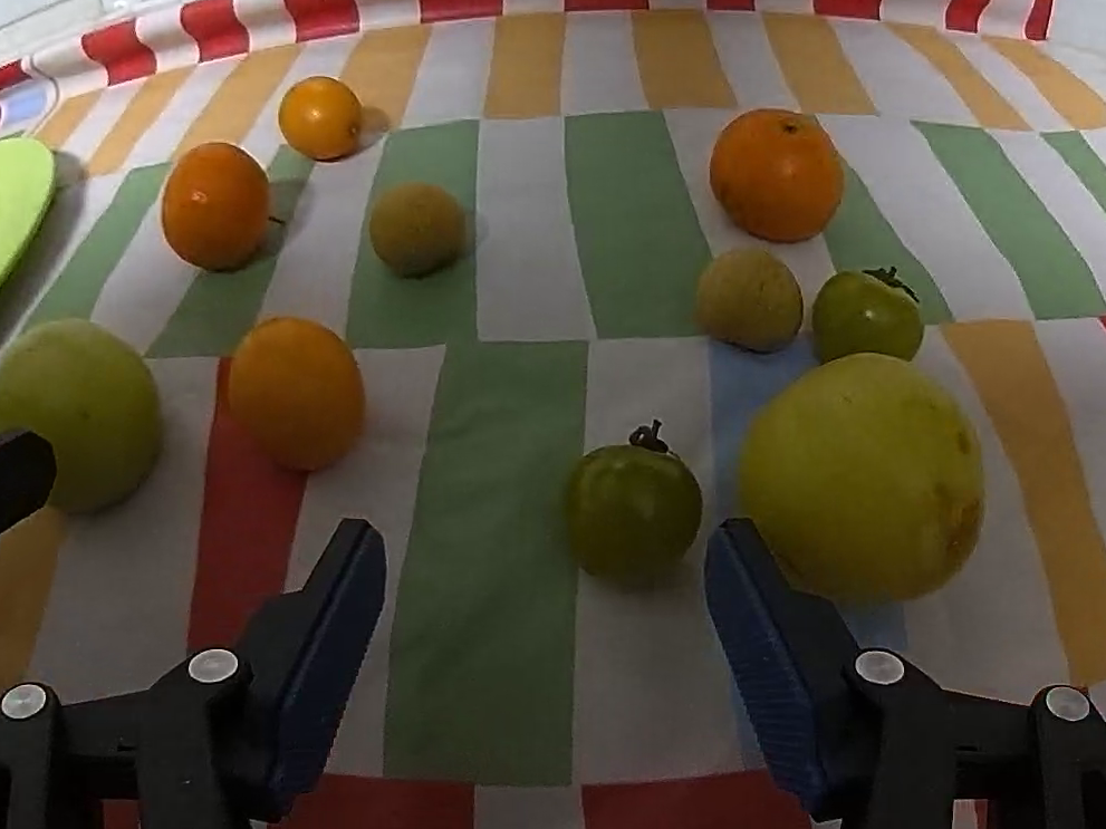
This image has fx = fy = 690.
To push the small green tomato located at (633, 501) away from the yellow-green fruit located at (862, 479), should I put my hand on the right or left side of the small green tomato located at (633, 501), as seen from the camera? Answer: right
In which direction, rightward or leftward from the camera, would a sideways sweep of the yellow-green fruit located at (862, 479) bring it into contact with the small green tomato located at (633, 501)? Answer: leftward
